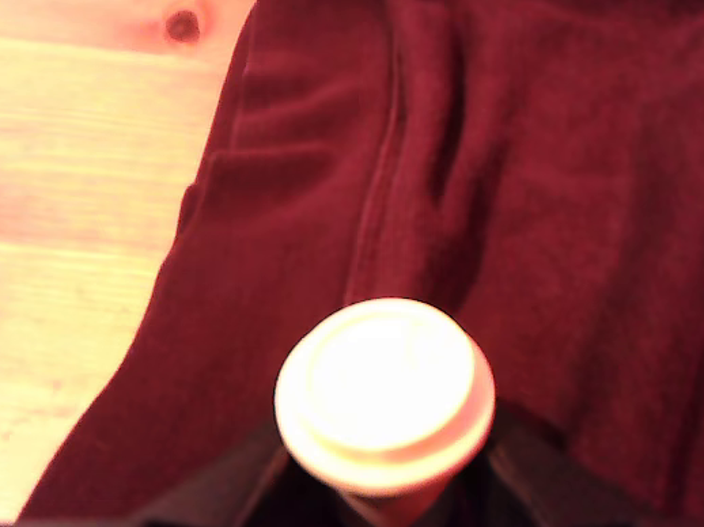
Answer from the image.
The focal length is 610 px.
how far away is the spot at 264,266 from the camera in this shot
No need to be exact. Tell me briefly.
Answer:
In camera coordinates, the spot at 264,266 has a depth of 7in.
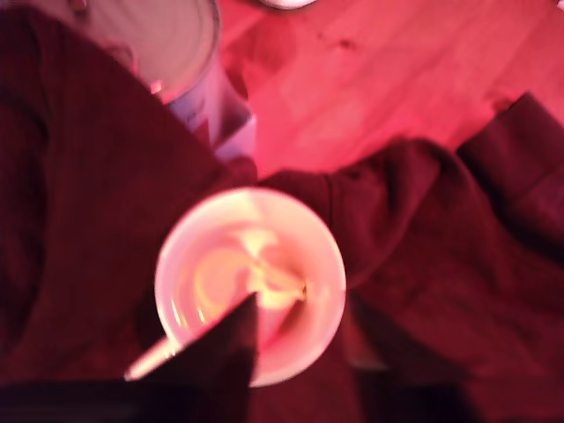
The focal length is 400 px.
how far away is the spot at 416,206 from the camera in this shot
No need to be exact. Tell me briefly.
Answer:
In camera coordinates, the spot at 416,206 has a depth of 10in.
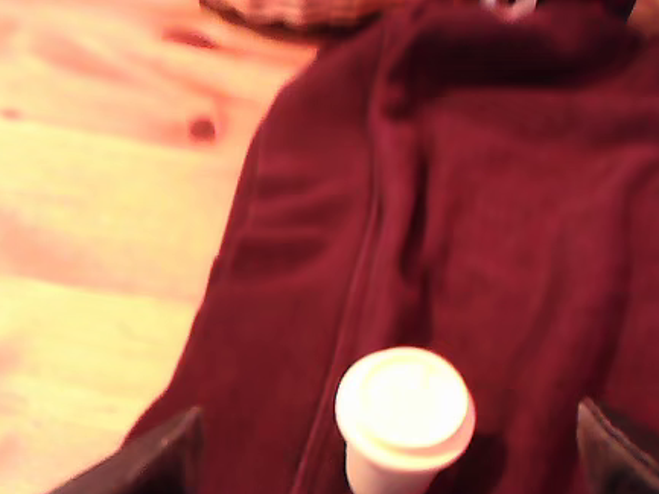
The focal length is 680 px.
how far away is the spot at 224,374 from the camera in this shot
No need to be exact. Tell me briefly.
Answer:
In camera coordinates, the spot at 224,374 has a depth of 9in.
